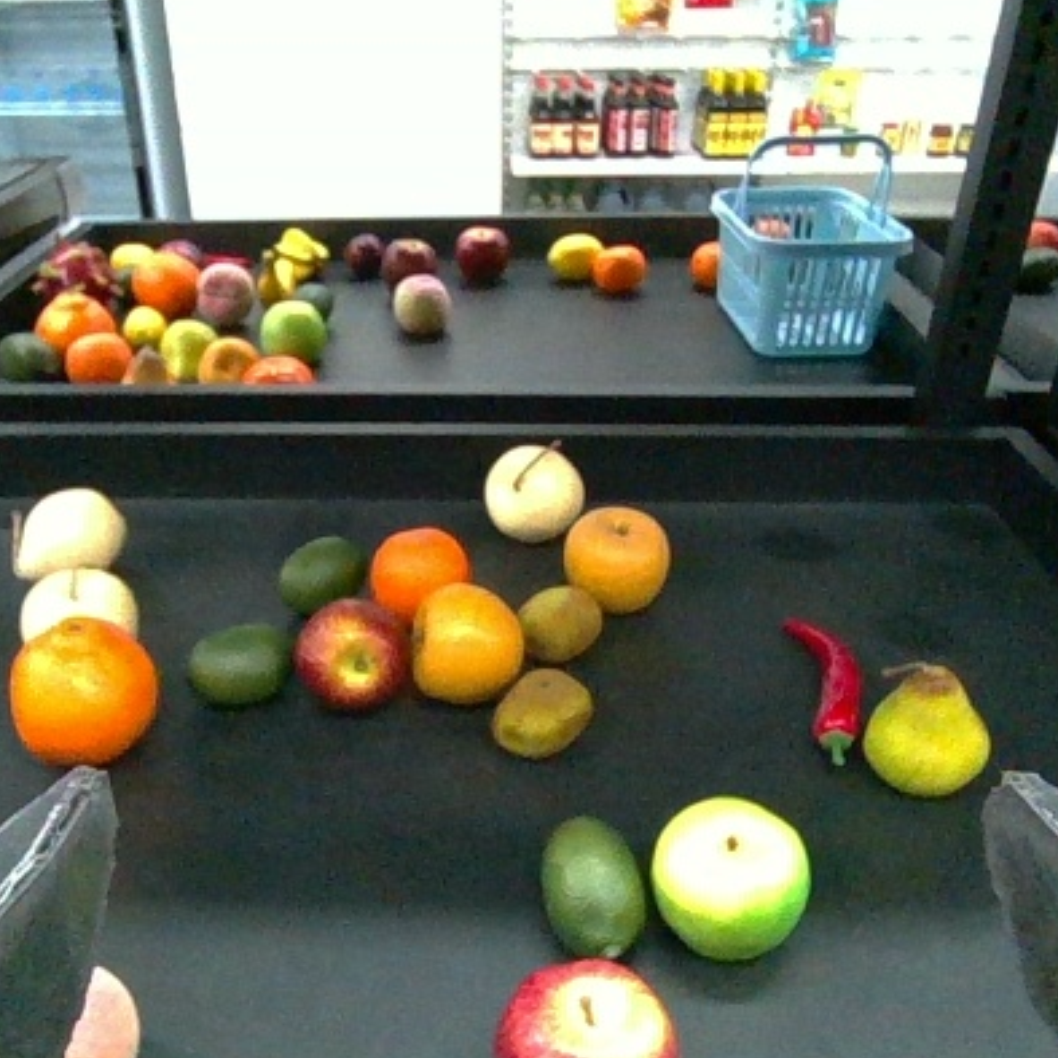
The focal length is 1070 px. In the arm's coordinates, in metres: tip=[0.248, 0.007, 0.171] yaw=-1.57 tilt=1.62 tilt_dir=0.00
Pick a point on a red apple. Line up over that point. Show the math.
Red apple: at (589, 1051)
Where the gripper would land: below the picture
Offset right in the picture ≈ 0.042 m
Offset up in the picture ≈ 0.245 m
Picture right, in the arm's axes = (cos(yaw), sin(yaw)) = (cos(-1.57), sin(-1.57)) = (0.001, -1.000)
Picture up, in the arm's axes = (-sin(yaw), cos(yaw)) = (1.000, 0.001)
Move = offset right × picture right + offset up × picture up = 0.042 × (0.001, -1.000) + 0.245 × (1.000, 0.001) = (0.245, -0.042) m
Target = tip + move = (0.248, 0.007) + (0.245, -0.042) = (0.493, -0.035) m
Distance to move = √(0.245² + (-0.042)²) = 0.249 m
Lined up before moving (within 0.02 m)? 0.249 ≥ 0.02, so no
